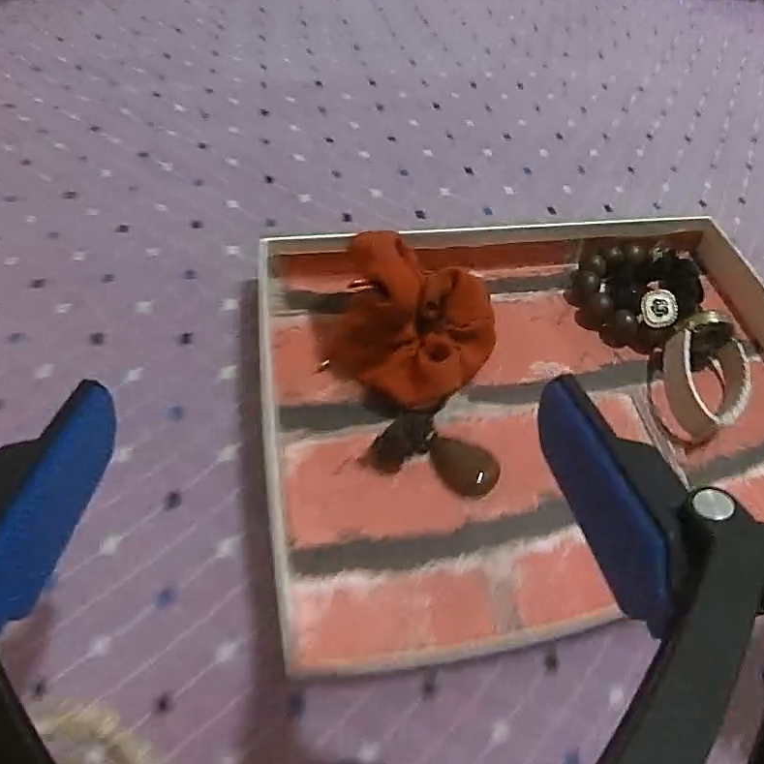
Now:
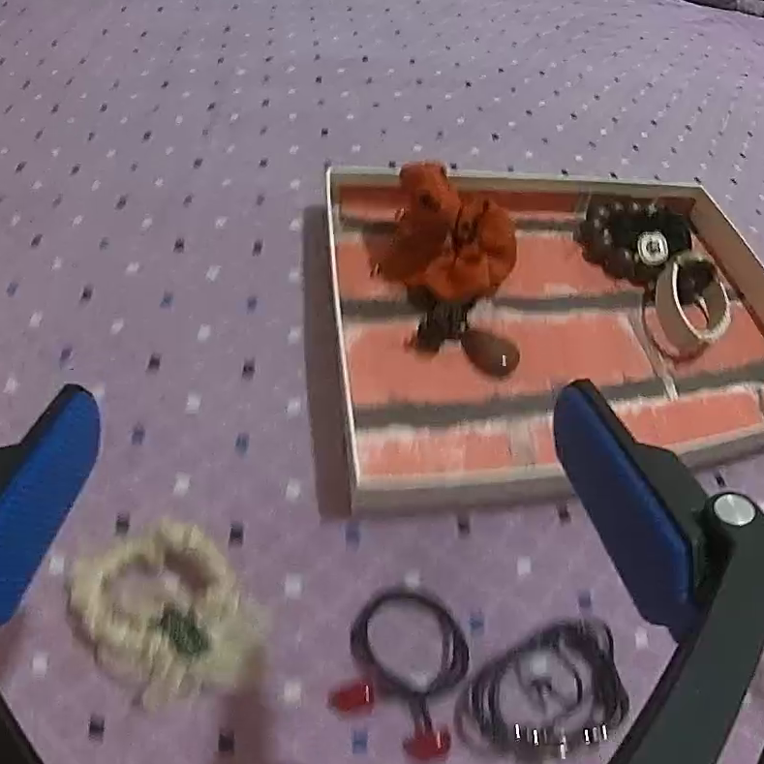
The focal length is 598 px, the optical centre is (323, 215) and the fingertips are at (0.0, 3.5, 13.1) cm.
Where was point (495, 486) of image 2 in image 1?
[464, 656]
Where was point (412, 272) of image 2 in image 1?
[366, 368]
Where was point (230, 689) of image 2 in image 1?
out of view
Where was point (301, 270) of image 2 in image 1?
[236, 367]
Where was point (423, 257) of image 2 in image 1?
[379, 350]
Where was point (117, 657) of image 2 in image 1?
out of view
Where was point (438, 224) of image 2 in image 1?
[394, 311]
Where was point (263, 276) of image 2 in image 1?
[192, 376]
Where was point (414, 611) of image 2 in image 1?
out of view
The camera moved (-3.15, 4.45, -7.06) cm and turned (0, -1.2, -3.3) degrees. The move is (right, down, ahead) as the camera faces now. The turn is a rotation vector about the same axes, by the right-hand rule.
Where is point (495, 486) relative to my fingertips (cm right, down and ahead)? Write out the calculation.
In image 1: (464, 656)
Lens distortion: too large to triangulate
Depth by eye ≈ 24.2 cm
Right of the camera ≈ 7.8 cm
Down from the camera ≈ 12.2 cm
From the fingertips = (right, down, depth) − fingertips = (7.8, 12.2, 24.2) − (0.0, 3.5, 13.1) = (7.8, 8.7, 11.1) cm
Between the fingers? no
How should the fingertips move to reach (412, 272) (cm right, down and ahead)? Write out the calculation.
In image 1: (366, 368)
Lens distortion: small
Without the rotation = (366, 368) rotated by (0, 1.2, 3.3) degrees = (370, 371)
Disparity in y = 371 − 272 = 99 px
Pixels from centre = 371 − 215 = 156 px
Depth = (focal length × move down − pixels from centre × move ahead) ÷ disparity = (598 × 4.45 − 156 × (-7.06)) ÷ 99 = (2661.1 − (-1101.36)) ÷ 99 = 3762.46 ÷ 99 = 38.0 cm
Right of the camera = (x − centre x) × depth ÷ focal length = (412 − 323) × 38.0 ÷ 598 = 5.7 cm
Down from the camera = (y − centre y) × depth ÷ focal length = (272 − 215) × 38.0 ÷ 598 = 3.6 cm
From the fingertips = (right, down, depth) − fingertips = (5.7, 3.6, 38.0) − (0.0, 3.5, 13.1) = (5.7, 0.1, 24.9) cm
Between the fingers? no
